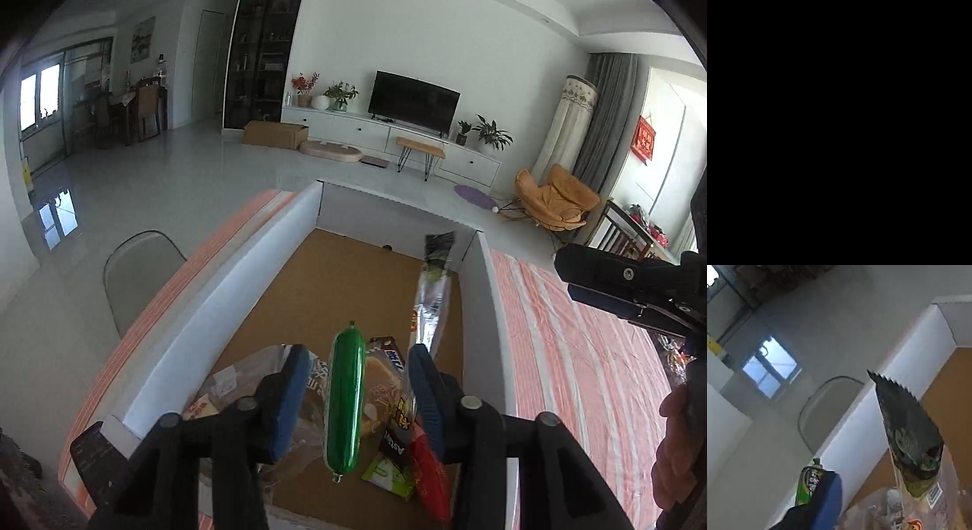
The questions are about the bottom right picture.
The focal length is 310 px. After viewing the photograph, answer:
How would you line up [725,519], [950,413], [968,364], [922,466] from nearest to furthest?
[922,466], [950,413], [968,364], [725,519]

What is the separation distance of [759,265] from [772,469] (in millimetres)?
3735

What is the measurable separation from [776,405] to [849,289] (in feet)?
4.55

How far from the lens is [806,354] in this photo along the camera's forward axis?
2.46 metres

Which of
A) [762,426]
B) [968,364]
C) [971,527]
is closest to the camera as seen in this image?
[971,527]

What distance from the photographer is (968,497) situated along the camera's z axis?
301 mm

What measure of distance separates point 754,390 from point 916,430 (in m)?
2.60

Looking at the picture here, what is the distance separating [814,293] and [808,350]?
1.33 meters

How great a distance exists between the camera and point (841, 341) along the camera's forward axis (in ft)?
7.23

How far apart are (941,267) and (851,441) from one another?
6.632 ft

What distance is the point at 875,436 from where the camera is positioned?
0.43 metres

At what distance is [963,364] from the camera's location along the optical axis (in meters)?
0.45

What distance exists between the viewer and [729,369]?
10.603 ft

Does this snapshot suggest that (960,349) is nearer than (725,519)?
Yes

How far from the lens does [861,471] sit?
16.67 inches

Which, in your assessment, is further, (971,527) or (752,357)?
(752,357)

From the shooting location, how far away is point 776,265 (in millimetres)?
4176

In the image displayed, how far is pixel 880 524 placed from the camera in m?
0.34

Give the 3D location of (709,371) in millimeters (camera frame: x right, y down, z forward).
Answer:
(-1379, -272, 3085)

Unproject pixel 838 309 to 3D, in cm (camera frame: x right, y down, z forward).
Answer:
(-2.8, -77.0, 267.2)

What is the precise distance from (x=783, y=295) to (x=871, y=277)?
7.113ft

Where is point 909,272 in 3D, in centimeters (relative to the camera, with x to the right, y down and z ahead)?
(52.2, -99.1, 228.7)

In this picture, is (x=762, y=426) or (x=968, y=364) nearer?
(x=968, y=364)
